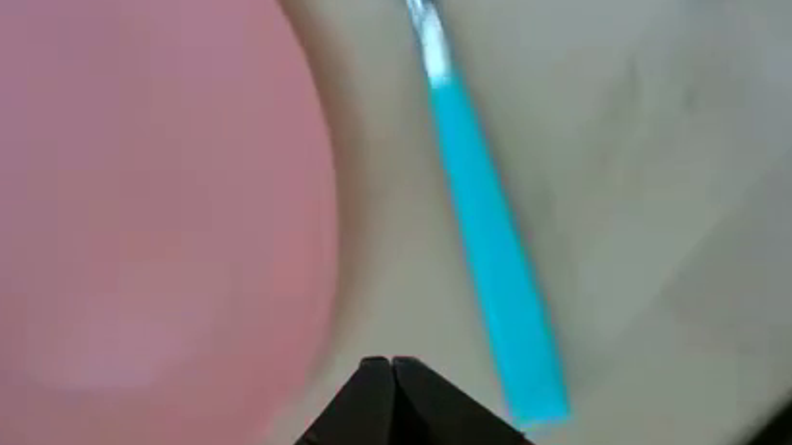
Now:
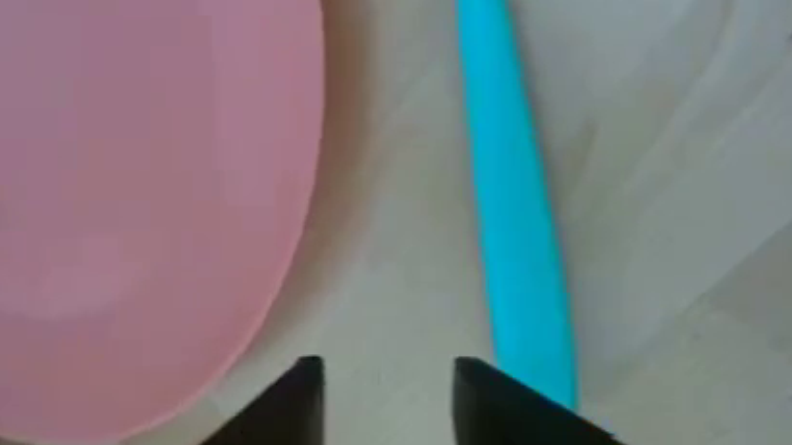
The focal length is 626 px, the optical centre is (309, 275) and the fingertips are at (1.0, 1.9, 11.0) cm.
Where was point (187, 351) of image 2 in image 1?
[239, 401]
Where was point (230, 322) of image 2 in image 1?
[276, 374]
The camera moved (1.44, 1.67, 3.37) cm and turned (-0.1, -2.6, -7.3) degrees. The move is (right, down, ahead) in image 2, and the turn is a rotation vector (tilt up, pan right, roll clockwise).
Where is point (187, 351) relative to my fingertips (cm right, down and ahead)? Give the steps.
Same point in image 1: (239, 401)
Lens distortion: small
With the camera's turn undone = (239, 401) rotated by (0.1, 2.6, 7.3) degrees = (252, 391)
Disparity in x = 252 − 187 = 65 px
Pixels from centre = 252 − 309 = -57 px
Depth = (focal length × move right − pixels from centre × move ahead) ÷ disparity = (626 × 1.44 − (-57) × 3.37) ÷ 65 = (901.44 − (-192.09)) ÷ 65 = 1093.53 ÷ 65 = 16.8 cm
Right of the camera = (x − centre x) × depth ÷ focal length = (187 − 309) × 16.8 ÷ 626 = -3.3 cm
Down from the camera = (y − centre y) × depth ÷ focal length = (351 − 275) × 16.8 ÷ 626 = 2.0 cm
Offset = (right, down, depth) − fingertips = (-3.3, 2.0, 16.8) − (1.0, 1.9, 11.0) = (-4.3, 0.1, 5.8) cm
Between the fingers? no
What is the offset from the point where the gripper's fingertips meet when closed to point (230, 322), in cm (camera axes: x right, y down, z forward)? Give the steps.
Same point in image 1: (276, 374)
Lens distortion: small
With the camera's turn undone = (276, 374) rotated by (0.1, 2.6, 7.3) degrees = (292, 370)
Disparity in x = 292 − 230 = 62 px
Pixels from centre = 292 − 309 = -17 px
Depth = (focal length × move right − pixels from centre × move ahead) ÷ disparity = (626 × 1.44 − (-17) × 3.37) ÷ 62 = (901.44 − (-57.29)) ÷ 62 = 958.73 ÷ 62 = 15.5 cm
Right of the camera = (x − centre x) × depth ÷ focal length = (230 − 309) × 15.5 ÷ 626 = -2.0 cm
Down from the camera = (y − centre y) × depth ÷ focal length = (322 − 275) × 15.5 ÷ 626 = 1.2 cm
Offset = (right, down, depth) − fingertips = (-2.0, 1.2, 15.5) − (1.0, 1.9, 11.0) = (-3.0, -0.7, 4.5) cm
Between the fingers? no
